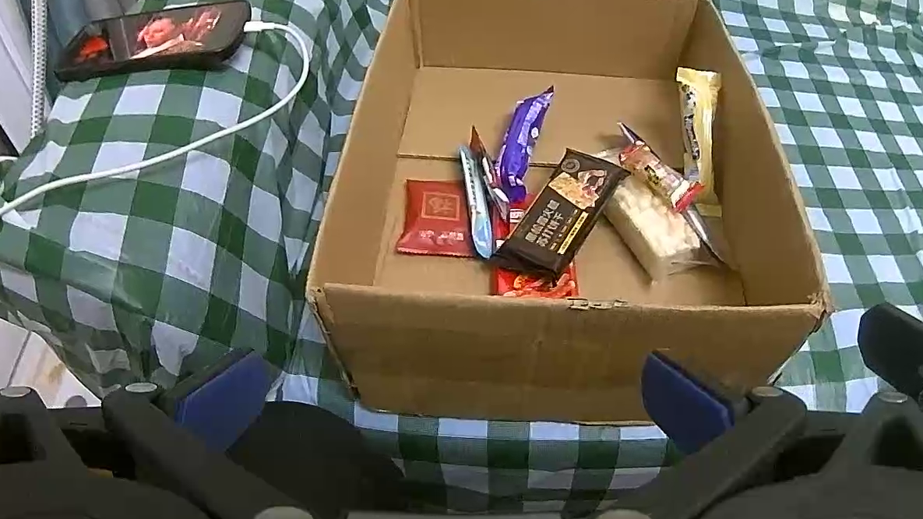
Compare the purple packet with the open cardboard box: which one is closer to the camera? open cardboard box
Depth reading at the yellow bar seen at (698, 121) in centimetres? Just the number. 42.7
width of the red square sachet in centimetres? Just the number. 4.8
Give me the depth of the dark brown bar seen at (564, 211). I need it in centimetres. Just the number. 39.9
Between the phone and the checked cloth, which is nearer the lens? phone
